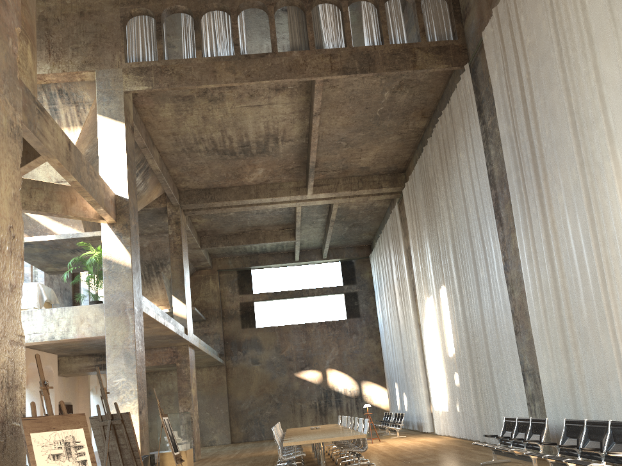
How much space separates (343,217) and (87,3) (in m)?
13.7

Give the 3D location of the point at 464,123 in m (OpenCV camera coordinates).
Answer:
(3.67, -2.59, 13.88)

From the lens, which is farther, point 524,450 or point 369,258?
point 369,258

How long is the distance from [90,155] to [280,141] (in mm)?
5521

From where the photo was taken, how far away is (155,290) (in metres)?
25.3

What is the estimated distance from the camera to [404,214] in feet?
70.1

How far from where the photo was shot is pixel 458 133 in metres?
14.3

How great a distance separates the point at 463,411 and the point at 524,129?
8164 mm

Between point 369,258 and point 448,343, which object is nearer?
point 448,343

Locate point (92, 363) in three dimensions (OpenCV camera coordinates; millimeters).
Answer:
(-7289, 4330, 18390)

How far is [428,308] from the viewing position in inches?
704

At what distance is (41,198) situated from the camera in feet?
37.3

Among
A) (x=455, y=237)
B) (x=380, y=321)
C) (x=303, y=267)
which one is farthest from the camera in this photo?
(x=303, y=267)

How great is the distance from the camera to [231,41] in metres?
14.1

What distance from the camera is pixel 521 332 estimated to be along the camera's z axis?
11.5 metres

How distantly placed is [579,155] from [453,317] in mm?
7468

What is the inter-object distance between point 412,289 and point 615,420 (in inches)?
499

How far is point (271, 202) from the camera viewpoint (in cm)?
2105

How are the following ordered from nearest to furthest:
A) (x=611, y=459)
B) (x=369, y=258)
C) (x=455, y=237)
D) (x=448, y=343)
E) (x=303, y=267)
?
(x=611, y=459)
(x=455, y=237)
(x=448, y=343)
(x=369, y=258)
(x=303, y=267)

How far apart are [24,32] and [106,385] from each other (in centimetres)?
1650

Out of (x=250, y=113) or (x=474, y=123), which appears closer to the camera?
(x=474, y=123)

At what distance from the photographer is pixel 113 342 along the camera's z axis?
37.7ft

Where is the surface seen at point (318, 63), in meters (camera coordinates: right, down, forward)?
(0.18, -3.88, 13.61)
